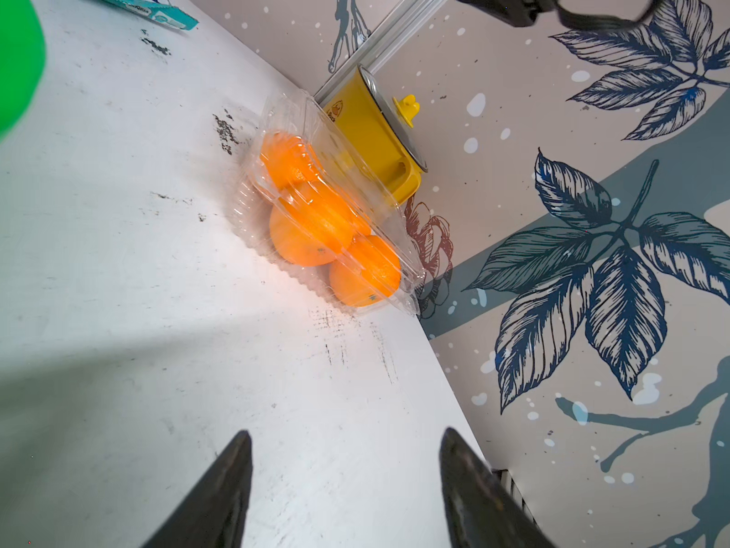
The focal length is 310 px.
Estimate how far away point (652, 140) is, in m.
0.38
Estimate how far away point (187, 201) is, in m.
0.23
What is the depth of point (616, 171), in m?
0.40
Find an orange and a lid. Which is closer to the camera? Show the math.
Orange: pixel (360, 288), depth ≈ 28.3 cm
Lid: pixel (396, 122), depth ≈ 40.0 cm
Depths: 28.3 < 40.0
Closer: orange
